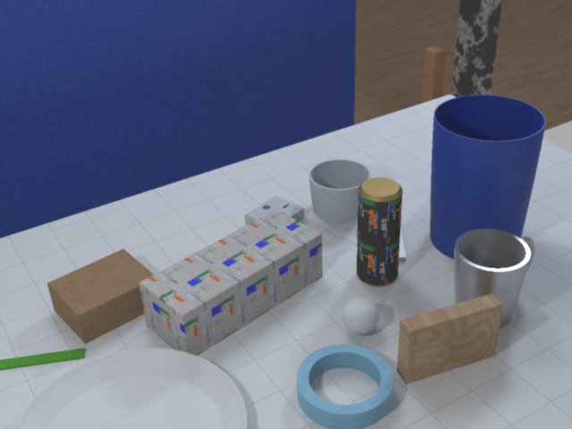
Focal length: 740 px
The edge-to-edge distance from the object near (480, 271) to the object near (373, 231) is 74 millimeters.
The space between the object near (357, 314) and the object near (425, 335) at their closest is 57 millimeters.
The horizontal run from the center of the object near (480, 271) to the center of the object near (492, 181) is 156 millimeters.
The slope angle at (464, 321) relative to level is 89°.
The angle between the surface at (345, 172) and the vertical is 5°.
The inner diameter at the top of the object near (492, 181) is 131 millimeters.
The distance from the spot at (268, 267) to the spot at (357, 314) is 119 millimeters.
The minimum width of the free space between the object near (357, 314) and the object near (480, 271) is 94 millimeters.
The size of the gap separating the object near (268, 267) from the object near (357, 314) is 82 millimeters.
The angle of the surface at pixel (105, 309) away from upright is 0°.
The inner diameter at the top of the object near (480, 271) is 74 millimeters.
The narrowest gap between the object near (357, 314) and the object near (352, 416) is 31 millimeters.
